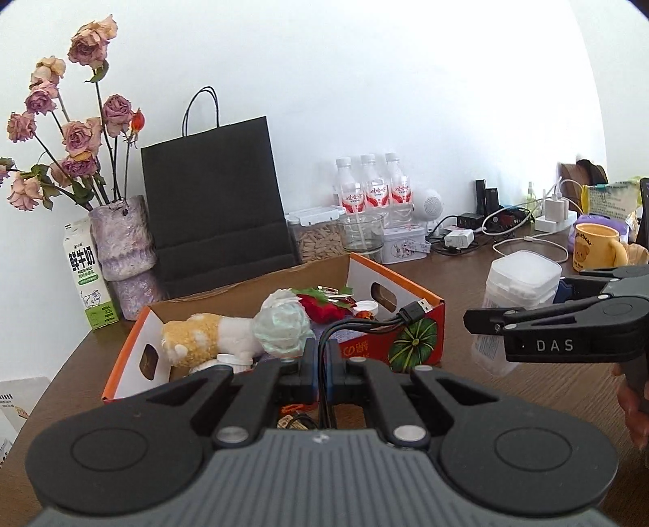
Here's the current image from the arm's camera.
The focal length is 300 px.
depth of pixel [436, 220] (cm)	72
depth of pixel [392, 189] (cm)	67
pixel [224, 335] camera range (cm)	34
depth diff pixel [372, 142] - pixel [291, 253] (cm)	10
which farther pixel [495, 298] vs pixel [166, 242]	pixel [166, 242]
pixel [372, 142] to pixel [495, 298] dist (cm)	59
